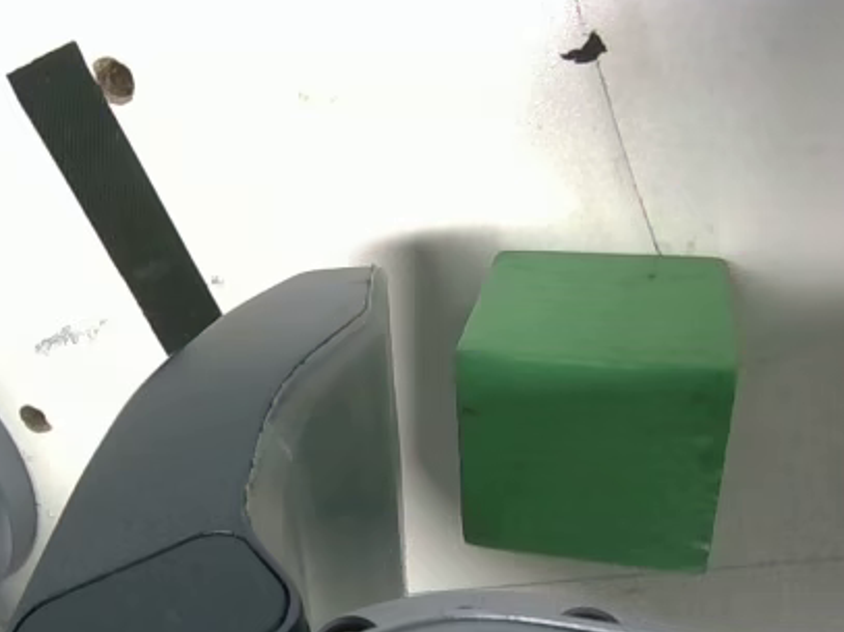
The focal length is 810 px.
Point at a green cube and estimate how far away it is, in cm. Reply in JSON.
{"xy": [596, 359], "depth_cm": 11.8}
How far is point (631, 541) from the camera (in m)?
0.131
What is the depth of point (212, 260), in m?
0.175
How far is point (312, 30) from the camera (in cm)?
14.4
